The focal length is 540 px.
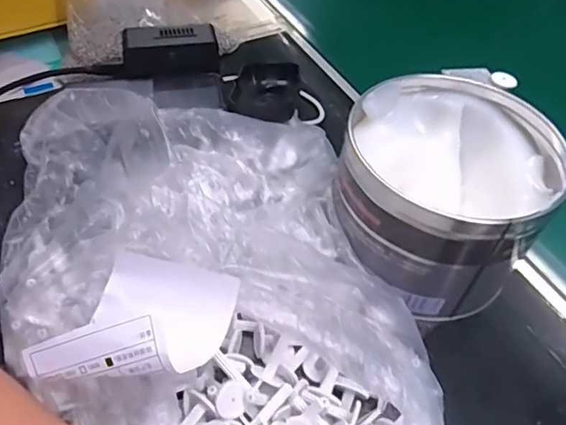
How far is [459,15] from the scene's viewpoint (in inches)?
70.91

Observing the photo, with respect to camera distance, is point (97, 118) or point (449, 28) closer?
point (97, 118)

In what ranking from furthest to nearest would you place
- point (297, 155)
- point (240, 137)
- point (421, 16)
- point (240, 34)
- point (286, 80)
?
point (421, 16) > point (240, 34) > point (286, 80) > point (297, 155) > point (240, 137)

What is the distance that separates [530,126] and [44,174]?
0.32 meters

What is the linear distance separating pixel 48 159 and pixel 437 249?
264 mm

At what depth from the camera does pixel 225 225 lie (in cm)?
30.1

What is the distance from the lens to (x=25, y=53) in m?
0.52

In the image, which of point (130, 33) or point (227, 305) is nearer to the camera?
point (227, 305)

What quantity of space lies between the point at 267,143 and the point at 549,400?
23.4cm

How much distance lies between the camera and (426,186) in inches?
14.68

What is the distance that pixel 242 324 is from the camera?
33.7 centimetres

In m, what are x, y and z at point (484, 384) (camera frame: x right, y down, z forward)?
(0.119, 0.102, 0.345)

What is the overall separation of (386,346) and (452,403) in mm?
65

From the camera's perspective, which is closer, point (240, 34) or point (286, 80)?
point (286, 80)

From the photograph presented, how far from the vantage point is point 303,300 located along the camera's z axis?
0.954ft

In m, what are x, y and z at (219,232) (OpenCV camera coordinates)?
(-0.035, 0.011, 0.299)

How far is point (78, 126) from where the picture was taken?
373mm

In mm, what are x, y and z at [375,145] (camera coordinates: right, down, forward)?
(60, -44, 362)

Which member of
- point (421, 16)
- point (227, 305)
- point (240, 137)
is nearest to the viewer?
point (227, 305)

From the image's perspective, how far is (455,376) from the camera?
34.5cm

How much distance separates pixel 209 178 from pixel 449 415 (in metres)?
0.20

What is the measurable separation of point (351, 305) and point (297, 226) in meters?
0.06

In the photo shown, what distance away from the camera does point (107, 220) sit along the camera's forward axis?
343 mm
